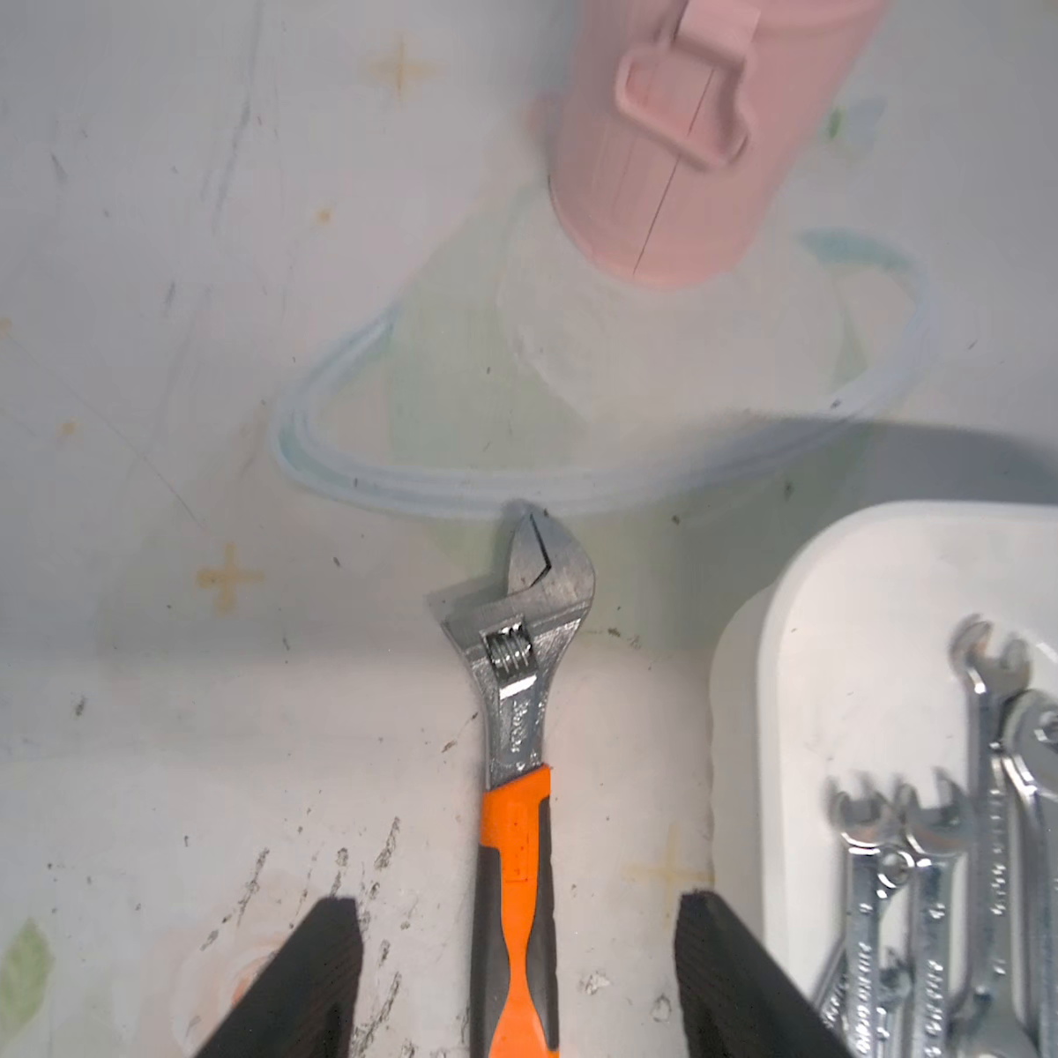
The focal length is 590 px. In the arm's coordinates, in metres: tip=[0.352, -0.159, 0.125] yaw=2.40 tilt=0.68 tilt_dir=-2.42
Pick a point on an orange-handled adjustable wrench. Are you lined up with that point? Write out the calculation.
Orange-handled adjustable wrench: at (511, 870)
Where the gripper would land if it went straight down: (490, 789)
Error right in the image ≈ 0.007 m
Error up in the image ≈ -0.022 m
Image right, in the arm's axes = (cos(yaw), sin(yaw)) = (cos(2.40), sin(2.40)) = (-0.737, 0.675)
Image up, in the arm's axes = (-sin(yaw), cos(yaw)) = (-0.675, -0.737)
Move = error right · image right + error up · image up = 0.007 · (-0.737, 0.675) + (-0.022) · (-0.675, -0.737) = (0.010, 0.021) m
New position = tip + move = (0.352, -0.159) + (0.010, 0.021) = (0.362, -0.138) m
Distance to move = √(0.010² + 0.021²) = 0.023 m
Lined up (within 0.02 m)? 0.023 ≥ 0.02, so no
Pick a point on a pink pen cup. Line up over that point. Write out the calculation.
Pink pen cup: at (668, 137)
Where the gripper would land if it went straight down: (490, 789)
Error right in the image ≈ 0.050 m
Error up in the image ≈ 0.183 m
Image right, in the arm's axes = (cos(yaw), sin(yaw)) = (cos(2.40), sin(2.40)) = (-0.737, 0.675)
Image up, in the arm's axes = (-sin(yaw), cos(yaw)) = (-0.675, -0.737)
Move = error right · image right + error up · image up = 0.050 · (-0.737, 0.675) + 0.183 · (-0.675, -0.737) = (-0.160, -0.101) m
New position = tip + move = (0.352, -0.159) + (-0.160, -0.101) = (0.192, -0.260) m
Distance to move = √((-0.160)² + (-0.101)²) = 0.189 m
Lined up to begin with (within 0.02 m)? 0.189 ≥ 0.02, so no
